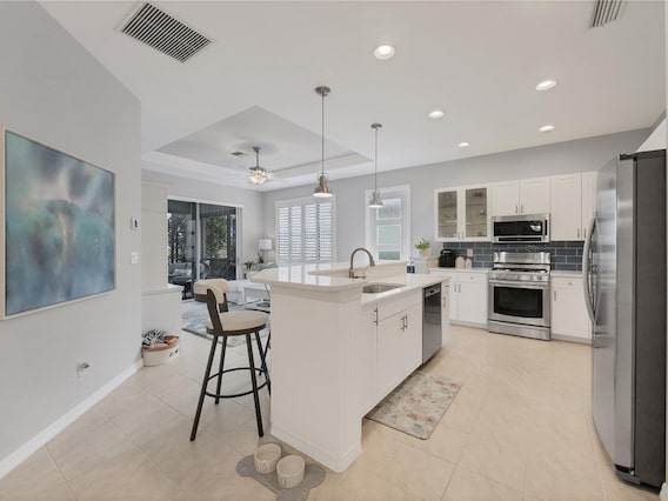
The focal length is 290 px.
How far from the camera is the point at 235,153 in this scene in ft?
17.5

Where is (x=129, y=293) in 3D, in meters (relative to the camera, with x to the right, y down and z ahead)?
(-2.02, 0.43, 3.04)

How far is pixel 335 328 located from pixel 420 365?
65.3 inches

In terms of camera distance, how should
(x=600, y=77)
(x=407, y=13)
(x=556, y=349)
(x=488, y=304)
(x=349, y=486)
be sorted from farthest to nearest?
(x=488, y=304)
(x=556, y=349)
(x=600, y=77)
(x=407, y=13)
(x=349, y=486)

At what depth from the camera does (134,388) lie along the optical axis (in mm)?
2749

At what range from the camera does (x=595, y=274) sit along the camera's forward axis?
1905 millimetres

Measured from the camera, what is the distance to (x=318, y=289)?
1647mm

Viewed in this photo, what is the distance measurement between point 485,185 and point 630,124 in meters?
1.77

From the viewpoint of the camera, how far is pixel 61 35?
7.05 feet

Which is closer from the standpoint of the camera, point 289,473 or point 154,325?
point 289,473

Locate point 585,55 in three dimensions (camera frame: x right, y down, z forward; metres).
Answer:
(2.02, -1.56, 2.24)

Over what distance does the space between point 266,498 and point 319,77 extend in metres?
3.04

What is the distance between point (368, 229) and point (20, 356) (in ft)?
17.4

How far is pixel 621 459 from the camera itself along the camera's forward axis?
5.03 feet

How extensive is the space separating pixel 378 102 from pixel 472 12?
131 cm

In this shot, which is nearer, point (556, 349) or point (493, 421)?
point (493, 421)

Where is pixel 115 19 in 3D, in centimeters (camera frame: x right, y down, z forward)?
(-146, -156, 206)

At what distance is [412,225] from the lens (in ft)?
18.7

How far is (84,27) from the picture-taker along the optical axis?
2.14 meters

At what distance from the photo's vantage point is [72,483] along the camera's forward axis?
1670mm

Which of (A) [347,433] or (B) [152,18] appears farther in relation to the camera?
(B) [152,18]

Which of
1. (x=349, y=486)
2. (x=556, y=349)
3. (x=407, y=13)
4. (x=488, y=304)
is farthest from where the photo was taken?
(x=488, y=304)

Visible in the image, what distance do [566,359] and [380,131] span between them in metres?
3.54
